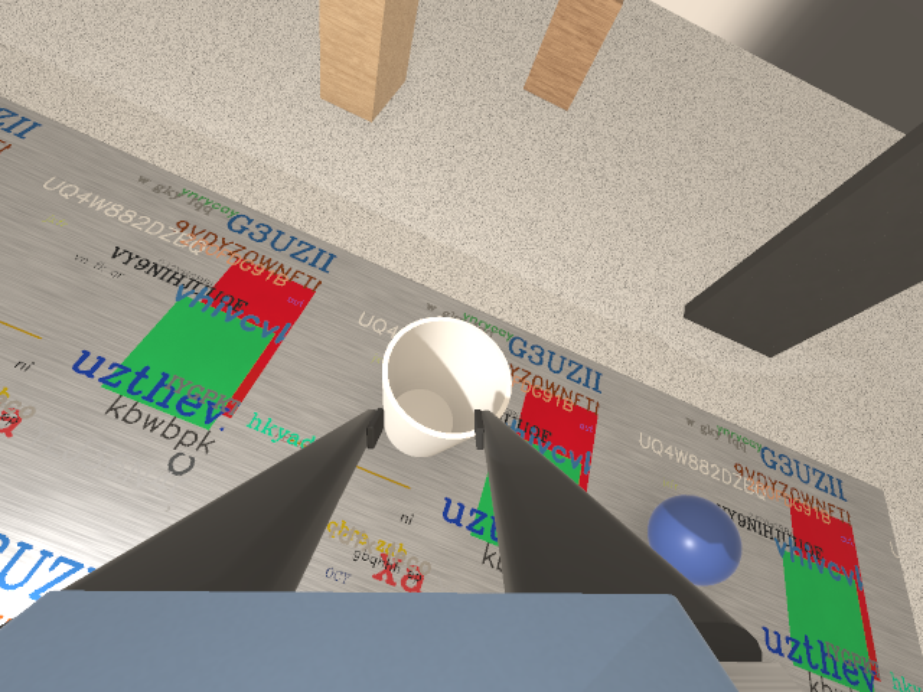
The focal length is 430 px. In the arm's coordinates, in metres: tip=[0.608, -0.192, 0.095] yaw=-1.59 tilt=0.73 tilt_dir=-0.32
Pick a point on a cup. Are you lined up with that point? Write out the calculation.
Cup: pixel (440, 384)
Going straight down, the gripper lands at: (382, 489)
Offset right in the image ~ 0.033 m
Offset up in the image ~ 0.073 m
Image right, in the arm's axes = (cos(yaw), sin(yaw)) = (cos(-1.59), sin(-1.59)) = (-0.019, -1.000)
Image up, in the arm's axes = (-sin(yaw), cos(yaw)) = (1.000, -0.019)
Move = offset right * image right + offset up * image up = 0.033 * (-0.019, -1.000) + 0.073 * (1.000, -0.019) = (0.072, -0.034) m
Goal = tip + move = (0.608, -0.192) + (0.072, -0.034) = (0.680, -0.226) m
Length of the move = sqrt(0.072**2 + (-0.034)**2) = 0.080 m
Lined up (within 0.02 m)? 0.080 >= 0.02, so no
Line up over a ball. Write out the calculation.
Ball: pixel (695, 538)
Going straight down, the gripper lands at: (382, 489)
Offset right in the image ~ 0.193 m
Offset up in the image ~ -0.027 m
Image right, in the arm's axes = (cos(yaw), sin(yaw)) = (cos(-1.59), sin(-1.59)) = (-0.019, -1.000)
Image up, in the arm's axes = (-sin(yaw), cos(yaw)) = (1.000, -0.019)
Move = offset right * image right + offset up * image up = 0.193 * (-0.019, -1.000) + (-0.027) * (1.000, -0.019) = (-0.031, -0.192) m
Goal = tip + move = (0.608, -0.192) + (-0.031, -0.192) = (0.577, -0.384) m
Length of the move = sqrt((-0.031)**2 + (-0.192)**2) = 0.194 m
Lined up before moving (within 0.02 m)? 0.194 >= 0.02, so no
